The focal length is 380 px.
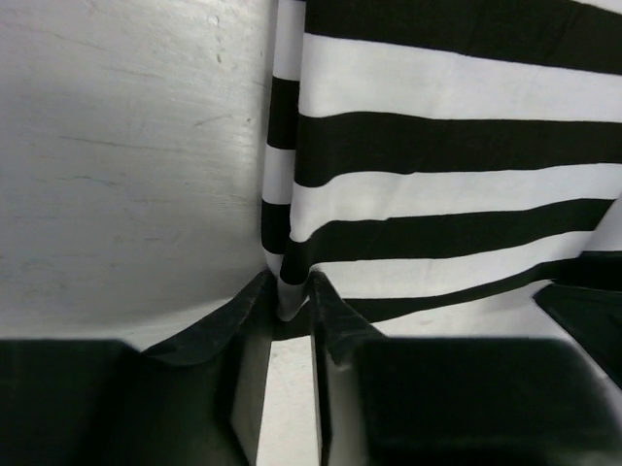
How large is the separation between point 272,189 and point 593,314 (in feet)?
0.648

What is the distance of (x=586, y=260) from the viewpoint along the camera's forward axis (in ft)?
0.763

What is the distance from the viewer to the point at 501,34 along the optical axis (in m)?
0.124

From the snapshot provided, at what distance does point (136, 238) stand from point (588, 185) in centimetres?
22.1

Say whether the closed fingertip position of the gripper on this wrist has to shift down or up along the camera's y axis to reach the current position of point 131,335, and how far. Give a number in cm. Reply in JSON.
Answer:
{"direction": "down", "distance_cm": 1.8}

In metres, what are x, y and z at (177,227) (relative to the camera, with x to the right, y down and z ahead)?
(-0.040, -0.003, 0.119)

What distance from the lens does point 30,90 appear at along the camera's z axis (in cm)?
8.4

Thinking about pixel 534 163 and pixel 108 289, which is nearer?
pixel 108 289

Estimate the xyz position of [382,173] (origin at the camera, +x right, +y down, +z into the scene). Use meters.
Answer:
(0.028, -0.023, 0.136)

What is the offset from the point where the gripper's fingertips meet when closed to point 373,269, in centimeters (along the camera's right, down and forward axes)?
(3.6, -0.2, 1.7)

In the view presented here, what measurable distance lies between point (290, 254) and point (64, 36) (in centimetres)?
8.6

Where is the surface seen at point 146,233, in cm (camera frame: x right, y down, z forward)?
(-4.8, -0.1, 11.6)

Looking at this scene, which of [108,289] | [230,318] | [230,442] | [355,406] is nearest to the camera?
[355,406]

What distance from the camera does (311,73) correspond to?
0.339ft

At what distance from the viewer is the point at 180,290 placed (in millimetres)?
134

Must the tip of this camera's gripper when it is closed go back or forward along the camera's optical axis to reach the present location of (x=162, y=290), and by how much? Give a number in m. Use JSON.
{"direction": "back", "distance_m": 0.019}

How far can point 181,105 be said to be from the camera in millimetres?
100

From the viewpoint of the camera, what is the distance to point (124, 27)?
8.5 cm

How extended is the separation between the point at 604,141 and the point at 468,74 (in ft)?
0.343

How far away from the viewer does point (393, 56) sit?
11.1 cm

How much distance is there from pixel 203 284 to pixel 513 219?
0.152 metres

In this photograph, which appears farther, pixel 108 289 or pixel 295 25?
pixel 108 289

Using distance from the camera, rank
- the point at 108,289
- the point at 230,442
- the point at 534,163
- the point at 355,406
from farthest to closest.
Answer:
the point at 534,163, the point at 108,289, the point at 230,442, the point at 355,406

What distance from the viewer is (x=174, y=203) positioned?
0.114m

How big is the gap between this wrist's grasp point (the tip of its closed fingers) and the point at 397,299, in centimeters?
6.7

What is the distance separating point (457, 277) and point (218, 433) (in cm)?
16.9

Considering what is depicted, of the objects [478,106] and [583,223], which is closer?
[478,106]
